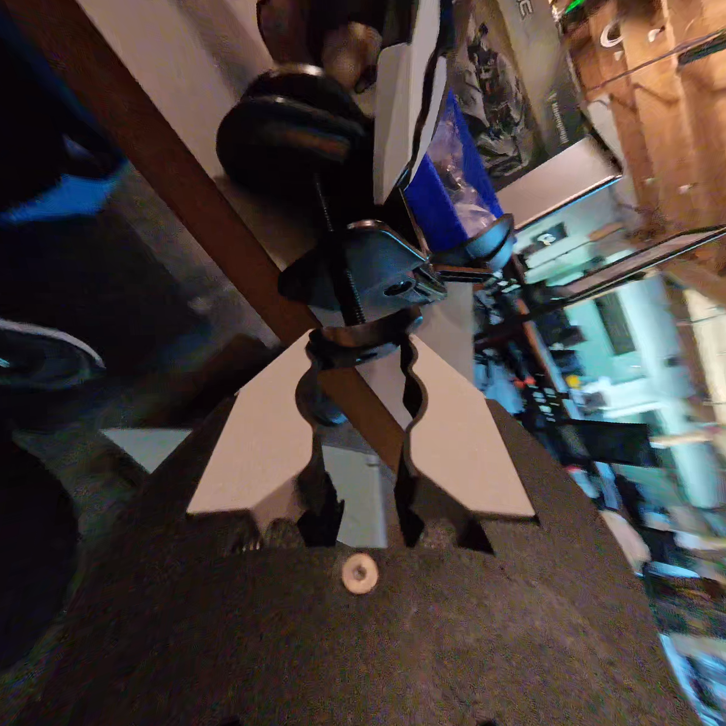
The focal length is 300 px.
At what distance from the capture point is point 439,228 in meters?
0.426

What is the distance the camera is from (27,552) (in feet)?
0.732

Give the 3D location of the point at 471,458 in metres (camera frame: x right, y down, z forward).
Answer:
(0.026, 0.023, 0.074)

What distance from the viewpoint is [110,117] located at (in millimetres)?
137

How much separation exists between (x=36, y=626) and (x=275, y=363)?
31.3cm

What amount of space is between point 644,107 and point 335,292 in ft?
24.330

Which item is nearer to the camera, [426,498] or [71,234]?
[426,498]

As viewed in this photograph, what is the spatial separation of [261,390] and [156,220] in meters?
1.151

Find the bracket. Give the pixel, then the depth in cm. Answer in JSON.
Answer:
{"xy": [376, 263], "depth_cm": 14.2}

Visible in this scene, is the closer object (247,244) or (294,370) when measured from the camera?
(294,370)

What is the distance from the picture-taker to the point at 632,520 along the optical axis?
2772 mm

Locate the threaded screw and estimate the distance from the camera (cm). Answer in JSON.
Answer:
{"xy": [351, 303], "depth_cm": 13.5}

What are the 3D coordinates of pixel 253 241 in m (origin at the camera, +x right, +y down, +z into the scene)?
(-0.055, -0.061, 0.153)

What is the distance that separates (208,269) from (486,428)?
1179 millimetres

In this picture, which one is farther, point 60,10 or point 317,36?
point 317,36

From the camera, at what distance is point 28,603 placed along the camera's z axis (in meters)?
0.221

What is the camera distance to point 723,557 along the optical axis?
12.498 ft

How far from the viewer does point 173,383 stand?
83.0 centimetres

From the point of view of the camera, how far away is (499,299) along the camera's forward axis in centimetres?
446.9

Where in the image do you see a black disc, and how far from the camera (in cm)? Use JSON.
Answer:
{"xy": [349, 348], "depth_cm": 12.1}
